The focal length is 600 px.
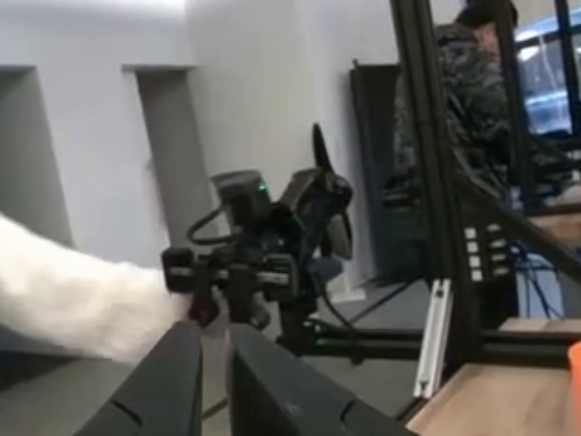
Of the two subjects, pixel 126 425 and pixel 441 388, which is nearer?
pixel 126 425

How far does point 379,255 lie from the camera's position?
4.399 metres

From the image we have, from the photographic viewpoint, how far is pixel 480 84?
6.711 ft

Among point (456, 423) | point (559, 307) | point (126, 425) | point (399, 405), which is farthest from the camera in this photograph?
point (559, 307)

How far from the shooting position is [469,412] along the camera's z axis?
0.655 m

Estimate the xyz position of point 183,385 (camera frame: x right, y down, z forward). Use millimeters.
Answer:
(-14, 22, 77)

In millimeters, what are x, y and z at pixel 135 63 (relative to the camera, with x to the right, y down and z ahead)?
(-1081, -1075, 4118)

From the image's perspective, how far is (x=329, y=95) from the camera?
4.187 metres

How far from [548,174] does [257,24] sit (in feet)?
8.810

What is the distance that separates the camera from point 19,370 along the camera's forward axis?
3.708 metres

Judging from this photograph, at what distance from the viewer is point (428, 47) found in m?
0.764

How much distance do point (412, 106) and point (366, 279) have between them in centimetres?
365.9

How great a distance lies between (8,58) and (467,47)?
2.625 meters

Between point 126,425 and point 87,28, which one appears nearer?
point 126,425

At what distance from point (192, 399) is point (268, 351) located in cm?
2.1

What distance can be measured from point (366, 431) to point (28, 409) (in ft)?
11.026

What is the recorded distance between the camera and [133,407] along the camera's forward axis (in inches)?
2.74

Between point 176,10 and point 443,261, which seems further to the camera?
point 176,10

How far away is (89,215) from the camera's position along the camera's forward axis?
12.079 ft

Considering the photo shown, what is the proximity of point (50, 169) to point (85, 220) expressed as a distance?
389 millimetres

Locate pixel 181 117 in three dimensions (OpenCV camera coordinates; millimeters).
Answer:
(-814, -745, 4435)

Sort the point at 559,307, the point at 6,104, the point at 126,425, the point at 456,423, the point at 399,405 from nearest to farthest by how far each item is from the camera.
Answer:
the point at 126,425 → the point at 456,423 → the point at 399,405 → the point at 559,307 → the point at 6,104

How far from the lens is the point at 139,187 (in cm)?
401.4
